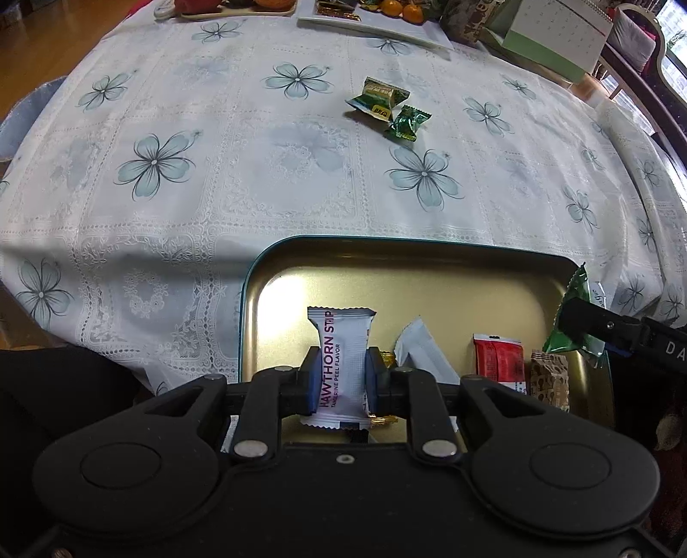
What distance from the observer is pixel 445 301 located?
0.243 metres

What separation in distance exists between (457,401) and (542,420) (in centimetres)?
3.5

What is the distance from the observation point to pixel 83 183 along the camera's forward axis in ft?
0.705

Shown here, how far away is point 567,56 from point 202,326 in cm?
80.1

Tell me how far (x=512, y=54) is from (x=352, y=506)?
73.9 cm

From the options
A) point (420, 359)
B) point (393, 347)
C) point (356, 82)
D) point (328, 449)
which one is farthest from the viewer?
point (356, 82)

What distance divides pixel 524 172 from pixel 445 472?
38.8 centimetres

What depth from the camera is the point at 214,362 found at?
0.232m

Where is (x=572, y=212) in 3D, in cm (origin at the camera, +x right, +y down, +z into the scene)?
(29.4, -8.9, 33.7)

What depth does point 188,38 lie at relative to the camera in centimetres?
31.5

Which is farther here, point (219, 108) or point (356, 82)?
point (356, 82)

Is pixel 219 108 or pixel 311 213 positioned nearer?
pixel 311 213

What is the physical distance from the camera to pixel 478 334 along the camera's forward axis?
239 millimetres

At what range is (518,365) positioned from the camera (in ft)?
0.731

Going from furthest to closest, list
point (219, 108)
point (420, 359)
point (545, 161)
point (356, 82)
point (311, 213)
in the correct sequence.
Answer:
point (545, 161), point (356, 82), point (219, 108), point (311, 213), point (420, 359)

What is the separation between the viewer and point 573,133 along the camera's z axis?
428 mm

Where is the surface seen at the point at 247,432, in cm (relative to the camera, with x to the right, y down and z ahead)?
(-2.3, 3.5, 6.6)

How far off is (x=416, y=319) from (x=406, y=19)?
55.1 cm

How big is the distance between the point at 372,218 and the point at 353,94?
6.72 inches

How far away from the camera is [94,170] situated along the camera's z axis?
0.728 ft

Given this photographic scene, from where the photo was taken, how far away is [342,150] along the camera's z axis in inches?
11.14

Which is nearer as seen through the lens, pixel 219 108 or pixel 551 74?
pixel 219 108

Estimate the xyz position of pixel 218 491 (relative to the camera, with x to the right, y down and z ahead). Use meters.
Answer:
(-0.024, 0.039, 0.046)
